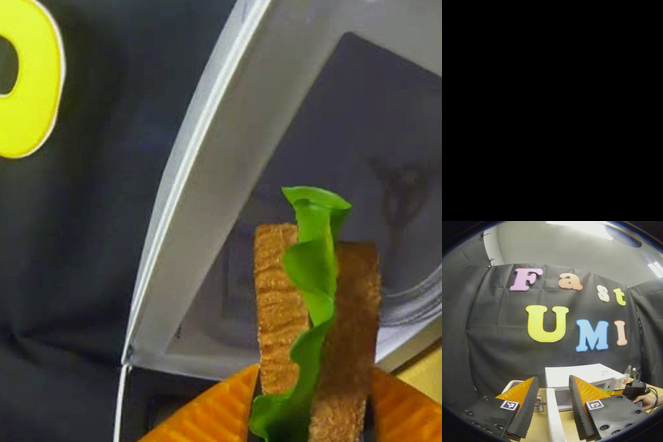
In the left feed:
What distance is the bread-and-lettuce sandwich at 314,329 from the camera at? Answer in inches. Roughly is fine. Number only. 4
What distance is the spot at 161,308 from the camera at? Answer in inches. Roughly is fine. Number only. 10
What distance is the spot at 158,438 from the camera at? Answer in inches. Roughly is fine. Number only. 4
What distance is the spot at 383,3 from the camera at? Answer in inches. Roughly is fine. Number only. 4
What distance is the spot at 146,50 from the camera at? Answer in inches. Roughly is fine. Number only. 19
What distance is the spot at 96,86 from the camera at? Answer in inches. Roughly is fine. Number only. 20
